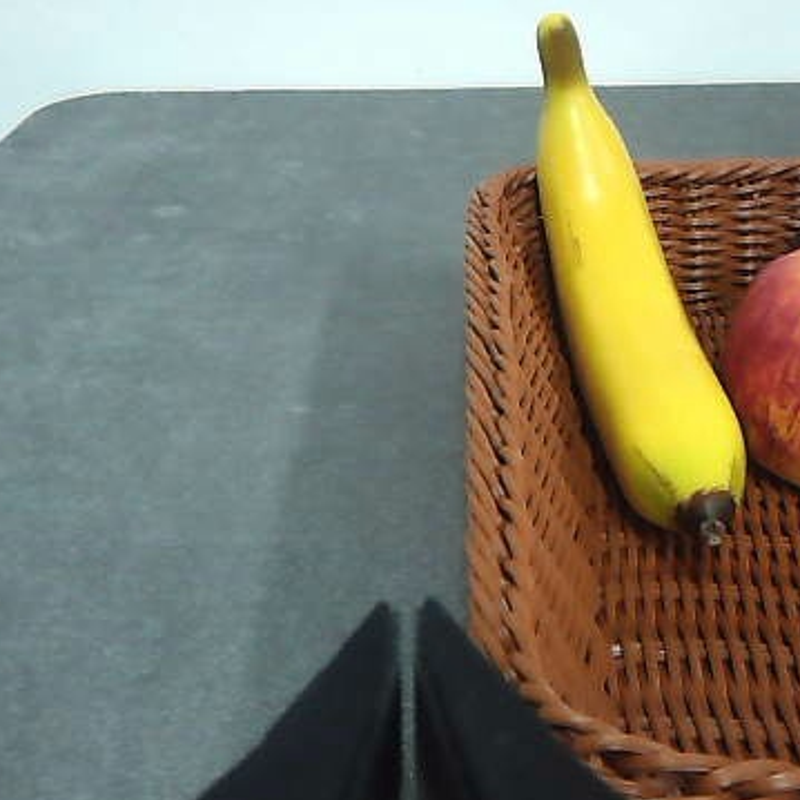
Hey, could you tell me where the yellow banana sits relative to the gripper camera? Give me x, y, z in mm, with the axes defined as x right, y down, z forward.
68, -21, 315
